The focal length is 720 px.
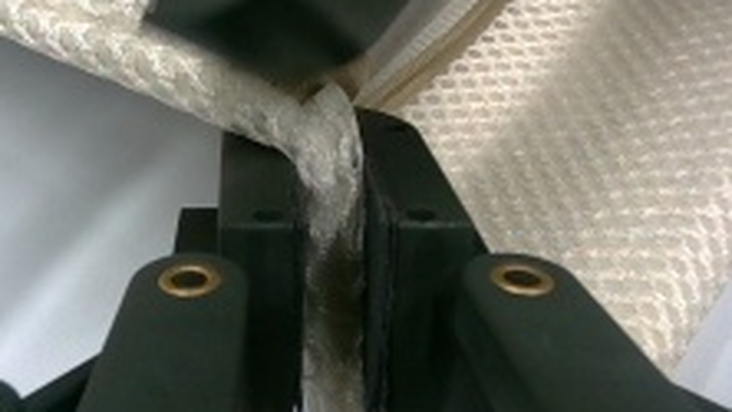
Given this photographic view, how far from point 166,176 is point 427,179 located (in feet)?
0.25

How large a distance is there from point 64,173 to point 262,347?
0.285ft

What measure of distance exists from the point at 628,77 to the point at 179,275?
11.7 centimetres

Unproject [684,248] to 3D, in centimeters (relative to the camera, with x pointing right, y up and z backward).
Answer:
(5.1, -0.7, -12.4)

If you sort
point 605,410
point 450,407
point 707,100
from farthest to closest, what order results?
point 707,100, point 450,407, point 605,410

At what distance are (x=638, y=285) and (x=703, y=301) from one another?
0.044ft

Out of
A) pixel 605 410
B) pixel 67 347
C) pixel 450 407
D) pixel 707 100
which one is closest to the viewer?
pixel 605 410

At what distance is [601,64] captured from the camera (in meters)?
0.15

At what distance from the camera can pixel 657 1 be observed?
0.17 m

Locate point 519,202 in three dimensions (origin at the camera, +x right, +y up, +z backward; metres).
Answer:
(0.026, 0.001, -0.129)

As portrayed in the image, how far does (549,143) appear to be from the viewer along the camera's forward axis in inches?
5.49

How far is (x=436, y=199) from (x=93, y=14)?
0.05 m

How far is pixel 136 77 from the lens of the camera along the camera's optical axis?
8.5cm

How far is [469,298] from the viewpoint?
63 mm

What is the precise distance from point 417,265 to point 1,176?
10.2 cm

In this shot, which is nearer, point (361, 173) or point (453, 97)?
point (361, 173)

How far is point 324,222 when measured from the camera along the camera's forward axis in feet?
0.27

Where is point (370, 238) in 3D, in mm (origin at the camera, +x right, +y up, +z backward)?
(0, -4, -78)

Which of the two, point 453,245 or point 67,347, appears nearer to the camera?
point 453,245

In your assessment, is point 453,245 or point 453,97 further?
point 453,97

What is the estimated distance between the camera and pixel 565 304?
62 millimetres

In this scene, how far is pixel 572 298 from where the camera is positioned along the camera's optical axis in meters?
0.06

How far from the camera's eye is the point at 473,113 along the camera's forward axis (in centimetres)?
14.3
